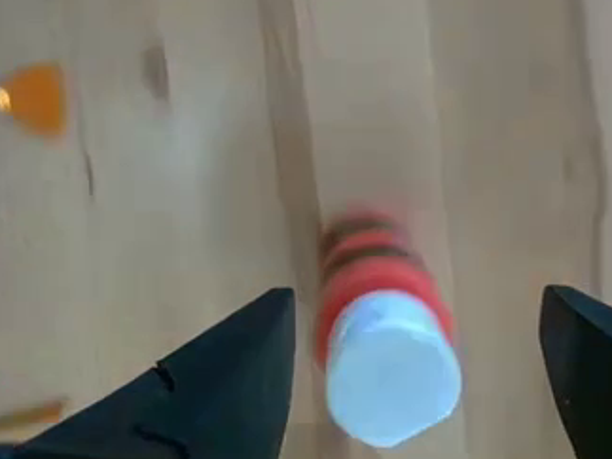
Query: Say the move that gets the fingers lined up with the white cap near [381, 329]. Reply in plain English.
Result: 0.9 cm to the left and 0.6 cm down to line up with the white cap near [381, 329].
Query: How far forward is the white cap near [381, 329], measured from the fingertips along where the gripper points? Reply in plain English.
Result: Looks like 0.6 cm.
